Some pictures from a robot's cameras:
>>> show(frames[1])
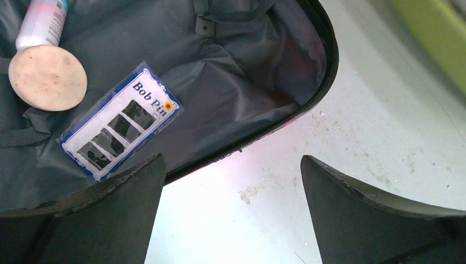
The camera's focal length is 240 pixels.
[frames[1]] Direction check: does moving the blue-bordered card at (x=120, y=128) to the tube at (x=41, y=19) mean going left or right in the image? left
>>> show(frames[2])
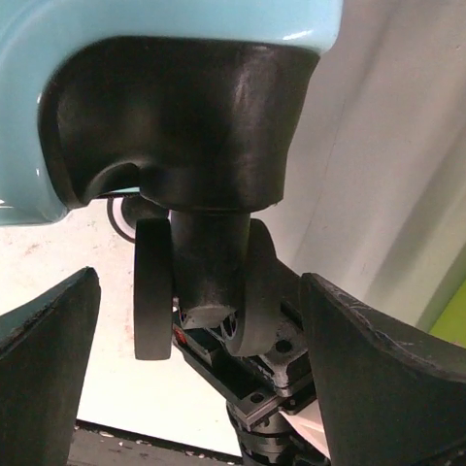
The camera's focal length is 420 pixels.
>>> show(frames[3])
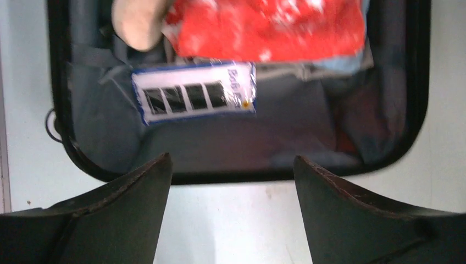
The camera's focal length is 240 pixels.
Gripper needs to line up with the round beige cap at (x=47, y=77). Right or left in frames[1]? left
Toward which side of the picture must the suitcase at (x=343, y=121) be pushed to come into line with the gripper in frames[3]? left
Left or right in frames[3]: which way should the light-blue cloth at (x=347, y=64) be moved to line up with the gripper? left
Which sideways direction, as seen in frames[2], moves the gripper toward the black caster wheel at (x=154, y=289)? left
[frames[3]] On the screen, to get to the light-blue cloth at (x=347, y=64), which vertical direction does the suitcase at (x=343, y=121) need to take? up
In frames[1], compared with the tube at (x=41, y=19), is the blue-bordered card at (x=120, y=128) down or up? down
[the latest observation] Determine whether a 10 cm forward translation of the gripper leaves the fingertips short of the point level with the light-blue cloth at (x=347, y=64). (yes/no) yes
